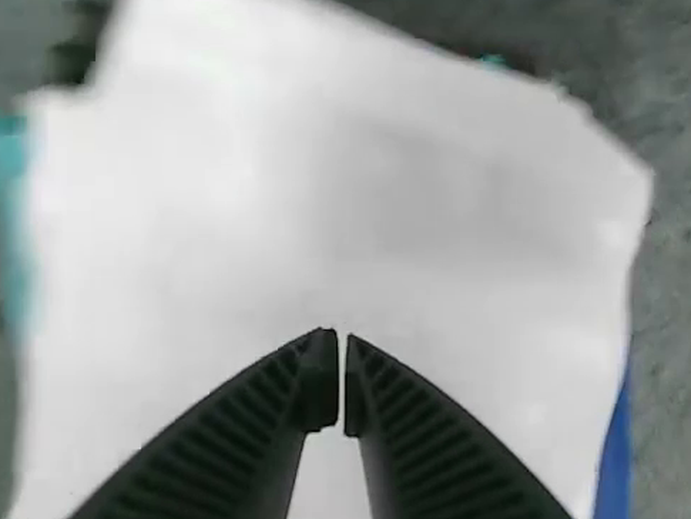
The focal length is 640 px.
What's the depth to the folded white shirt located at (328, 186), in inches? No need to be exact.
8
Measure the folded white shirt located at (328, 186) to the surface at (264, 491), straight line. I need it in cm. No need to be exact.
12
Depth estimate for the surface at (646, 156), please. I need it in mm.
217
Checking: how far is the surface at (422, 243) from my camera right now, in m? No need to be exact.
0.21
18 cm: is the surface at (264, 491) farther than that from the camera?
No
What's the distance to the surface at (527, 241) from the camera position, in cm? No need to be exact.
21
